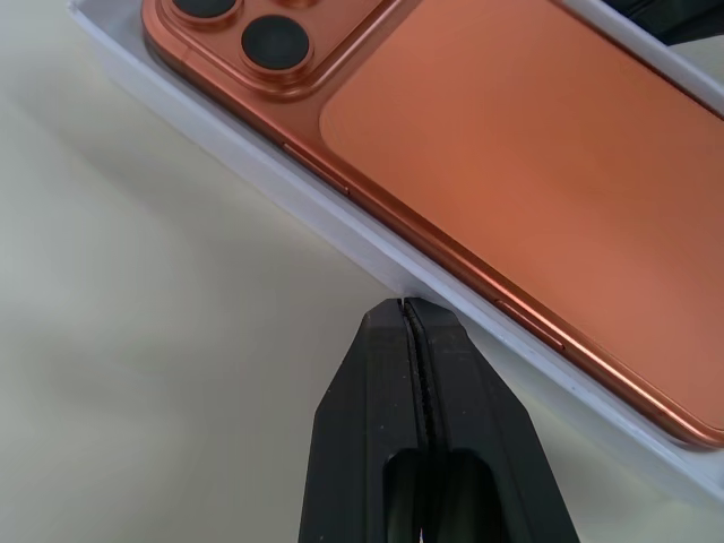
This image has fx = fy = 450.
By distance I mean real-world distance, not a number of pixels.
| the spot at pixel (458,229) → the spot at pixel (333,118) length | 33 millimetres |
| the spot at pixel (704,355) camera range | 89 millimetres |
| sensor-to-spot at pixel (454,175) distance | 90 millimetres |
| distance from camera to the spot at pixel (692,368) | 88 millimetres |
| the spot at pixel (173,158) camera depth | 106 millimetres |
